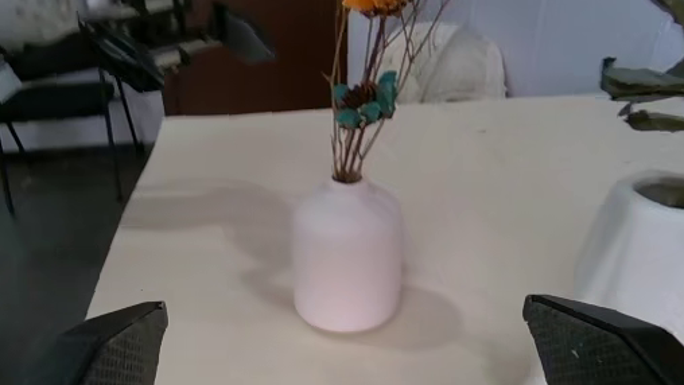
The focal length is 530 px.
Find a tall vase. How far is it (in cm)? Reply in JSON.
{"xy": [346, 245], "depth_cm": 31.0}
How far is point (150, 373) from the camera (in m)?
0.092
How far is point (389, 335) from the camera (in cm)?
35.5
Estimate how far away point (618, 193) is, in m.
0.195
